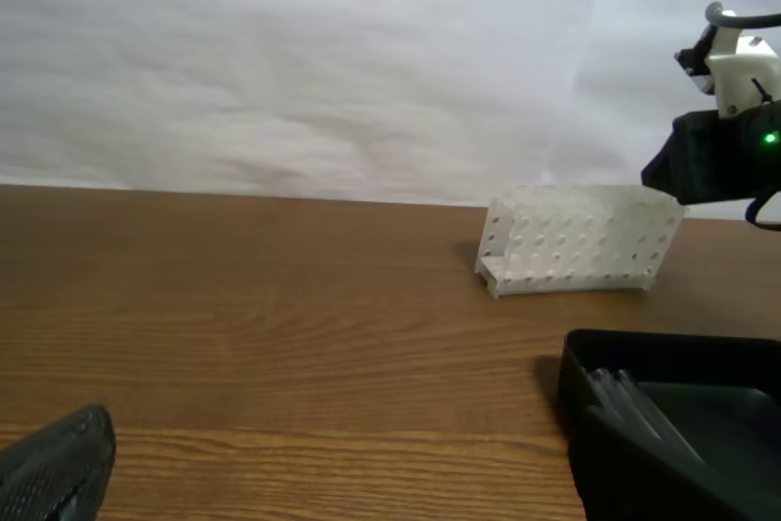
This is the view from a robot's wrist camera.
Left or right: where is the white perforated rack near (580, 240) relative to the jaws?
right
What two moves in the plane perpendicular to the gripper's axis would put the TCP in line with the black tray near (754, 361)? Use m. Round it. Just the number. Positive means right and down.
0.30, 0.15
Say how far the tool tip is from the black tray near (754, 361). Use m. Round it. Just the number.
0.40
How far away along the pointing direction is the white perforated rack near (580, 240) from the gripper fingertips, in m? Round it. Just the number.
0.34
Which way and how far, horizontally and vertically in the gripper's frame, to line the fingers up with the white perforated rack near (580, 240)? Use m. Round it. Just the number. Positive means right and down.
0.22, 0.10
